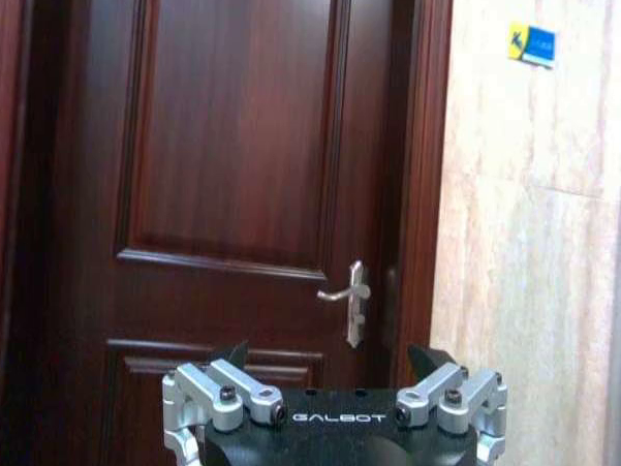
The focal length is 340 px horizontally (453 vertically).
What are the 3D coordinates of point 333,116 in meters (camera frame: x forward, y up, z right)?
(0.748, 0.193, 0.046)

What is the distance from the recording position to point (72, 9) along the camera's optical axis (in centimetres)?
65.0

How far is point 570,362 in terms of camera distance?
0.74 meters

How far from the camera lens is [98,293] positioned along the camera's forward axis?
661 mm

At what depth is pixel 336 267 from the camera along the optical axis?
2.442 feet

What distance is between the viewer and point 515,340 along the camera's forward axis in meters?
0.72

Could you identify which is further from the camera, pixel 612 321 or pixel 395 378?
pixel 612 321

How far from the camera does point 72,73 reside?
2.136 feet

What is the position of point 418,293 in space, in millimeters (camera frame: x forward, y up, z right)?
(653, -89, 207)

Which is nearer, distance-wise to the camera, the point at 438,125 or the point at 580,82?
the point at 438,125

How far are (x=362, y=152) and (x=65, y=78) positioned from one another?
601 mm

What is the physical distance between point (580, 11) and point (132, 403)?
3.788ft

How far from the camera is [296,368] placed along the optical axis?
28.65 inches

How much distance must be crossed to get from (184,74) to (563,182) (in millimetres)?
836

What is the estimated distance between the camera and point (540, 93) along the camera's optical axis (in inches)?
29.19

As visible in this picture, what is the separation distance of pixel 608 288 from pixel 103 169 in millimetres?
1103

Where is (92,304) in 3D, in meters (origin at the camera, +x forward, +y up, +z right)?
(0.659, -0.106, -0.433)

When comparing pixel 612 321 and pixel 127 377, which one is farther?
pixel 612 321

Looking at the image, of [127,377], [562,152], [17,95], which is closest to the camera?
[17,95]

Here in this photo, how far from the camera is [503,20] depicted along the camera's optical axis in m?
0.73

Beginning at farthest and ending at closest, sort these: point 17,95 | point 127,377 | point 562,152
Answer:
point 562,152 > point 127,377 > point 17,95

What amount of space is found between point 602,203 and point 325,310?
2.140ft

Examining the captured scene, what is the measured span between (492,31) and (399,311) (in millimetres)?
492
